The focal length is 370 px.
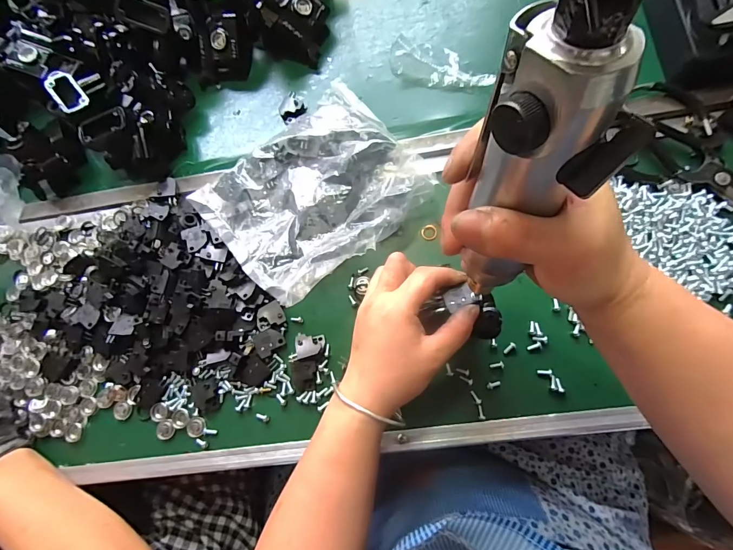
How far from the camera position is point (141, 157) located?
0.380 metres

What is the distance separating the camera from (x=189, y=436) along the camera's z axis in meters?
0.354

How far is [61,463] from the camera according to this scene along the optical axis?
1.199 ft

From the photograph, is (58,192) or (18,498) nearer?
(18,498)

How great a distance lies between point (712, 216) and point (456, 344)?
0.288 meters

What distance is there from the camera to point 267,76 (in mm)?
451

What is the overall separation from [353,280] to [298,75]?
0.280 metres

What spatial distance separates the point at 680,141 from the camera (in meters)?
0.361

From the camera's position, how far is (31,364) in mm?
377

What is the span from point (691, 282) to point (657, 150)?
13.2cm

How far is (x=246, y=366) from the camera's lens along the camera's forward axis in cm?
35.5

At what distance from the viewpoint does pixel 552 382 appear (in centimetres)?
32.9

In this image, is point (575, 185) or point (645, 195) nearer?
point (575, 185)

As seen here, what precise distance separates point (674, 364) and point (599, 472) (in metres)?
0.253

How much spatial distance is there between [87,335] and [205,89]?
310mm

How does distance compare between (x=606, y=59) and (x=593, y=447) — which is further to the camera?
(x=593, y=447)

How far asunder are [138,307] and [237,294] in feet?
0.351

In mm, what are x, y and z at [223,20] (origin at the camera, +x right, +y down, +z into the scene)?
(-159, -282, 409)

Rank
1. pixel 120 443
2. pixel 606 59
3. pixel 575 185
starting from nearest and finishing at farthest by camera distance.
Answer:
pixel 606 59 → pixel 575 185 → pixel 120 443

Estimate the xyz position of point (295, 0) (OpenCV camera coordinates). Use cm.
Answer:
(-7.7, -29.9, 40.2)

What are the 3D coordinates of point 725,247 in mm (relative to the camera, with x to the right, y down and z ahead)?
(328, -25, 337)

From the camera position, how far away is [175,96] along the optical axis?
41.3 cm

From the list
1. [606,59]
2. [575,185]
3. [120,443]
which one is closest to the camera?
[606,59]
